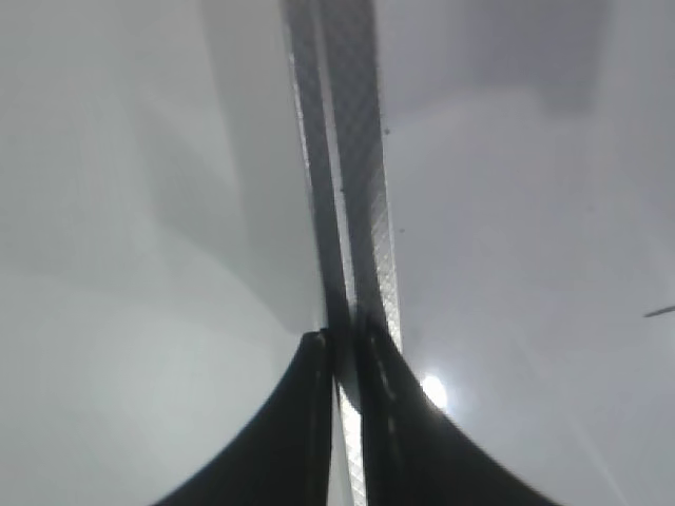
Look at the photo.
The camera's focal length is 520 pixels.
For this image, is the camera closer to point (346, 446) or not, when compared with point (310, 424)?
no
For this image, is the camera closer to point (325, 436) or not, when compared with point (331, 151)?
yes
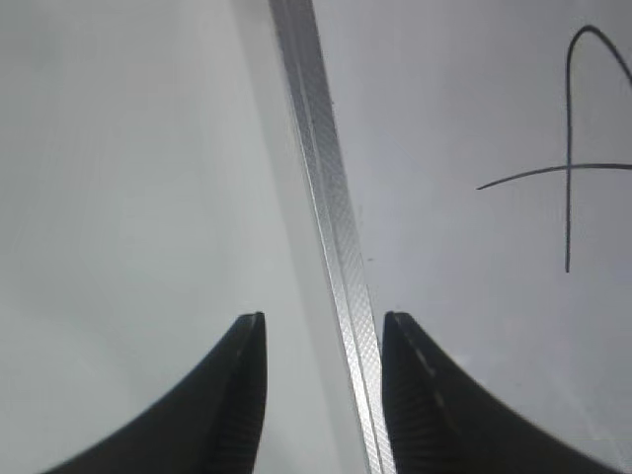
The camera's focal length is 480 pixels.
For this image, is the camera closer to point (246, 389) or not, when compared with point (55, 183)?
yes
